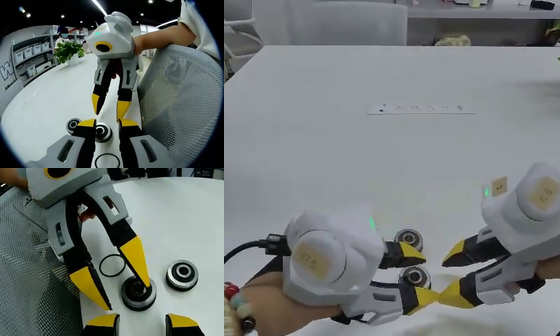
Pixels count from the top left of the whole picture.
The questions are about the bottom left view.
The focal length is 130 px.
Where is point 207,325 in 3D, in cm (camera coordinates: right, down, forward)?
(10.5, 8.8, 9.5)

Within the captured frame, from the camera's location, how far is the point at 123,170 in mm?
3339

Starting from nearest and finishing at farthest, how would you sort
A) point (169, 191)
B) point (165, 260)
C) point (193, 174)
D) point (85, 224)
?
1. point (165, 260)
2. point (85, 224)
3. point (169, 191)
4. point (193, 174)

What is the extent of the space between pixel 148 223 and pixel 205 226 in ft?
0.415

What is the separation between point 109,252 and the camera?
21.6 cm

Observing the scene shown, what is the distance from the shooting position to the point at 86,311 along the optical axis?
153 millimetres

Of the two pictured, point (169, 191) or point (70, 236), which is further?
point (169, 191)

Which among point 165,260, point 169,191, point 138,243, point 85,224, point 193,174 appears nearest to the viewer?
point 138,243

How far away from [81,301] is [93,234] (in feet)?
0.477

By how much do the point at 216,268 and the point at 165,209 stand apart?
0.194 metres

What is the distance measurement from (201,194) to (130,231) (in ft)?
1.313

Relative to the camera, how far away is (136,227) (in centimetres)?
24.9

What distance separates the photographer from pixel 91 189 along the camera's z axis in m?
0.124

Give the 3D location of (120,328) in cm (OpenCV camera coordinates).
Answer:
(0.5, 8.9, 12.8)

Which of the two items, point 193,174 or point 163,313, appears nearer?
point 163,313

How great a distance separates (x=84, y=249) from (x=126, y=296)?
0.227 ft

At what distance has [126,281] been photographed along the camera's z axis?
0.149 metres

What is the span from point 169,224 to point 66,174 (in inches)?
8.46

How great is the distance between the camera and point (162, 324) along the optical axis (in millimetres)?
117

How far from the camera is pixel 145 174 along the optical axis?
2898 mm

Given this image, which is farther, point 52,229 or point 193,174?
point 193,174

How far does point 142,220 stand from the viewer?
0.259 m

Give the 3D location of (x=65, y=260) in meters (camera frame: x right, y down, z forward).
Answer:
(-0.047, 0.008, 0.118)
